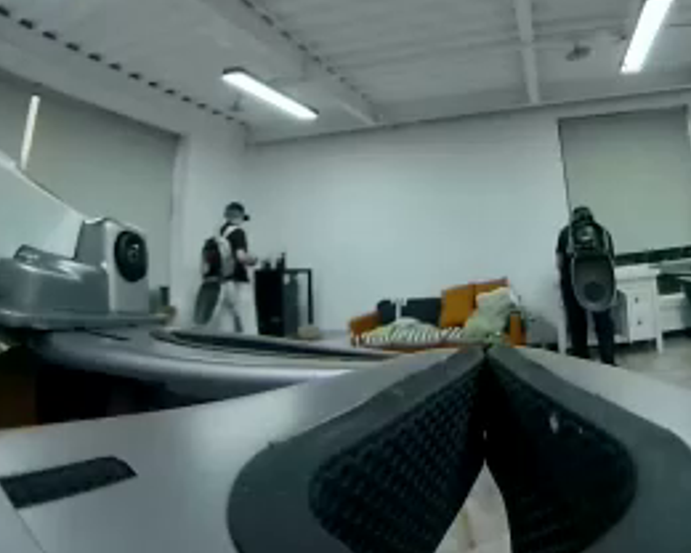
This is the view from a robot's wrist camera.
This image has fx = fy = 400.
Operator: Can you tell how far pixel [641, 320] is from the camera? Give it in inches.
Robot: 119.9 in
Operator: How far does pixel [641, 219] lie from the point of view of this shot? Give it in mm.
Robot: 3448 mm
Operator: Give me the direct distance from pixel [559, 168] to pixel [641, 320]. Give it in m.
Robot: 1.744 m
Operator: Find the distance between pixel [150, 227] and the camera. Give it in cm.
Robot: 453.7 cm
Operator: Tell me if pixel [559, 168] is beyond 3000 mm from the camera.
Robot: Yep
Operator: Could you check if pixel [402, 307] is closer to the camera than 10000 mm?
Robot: Yep
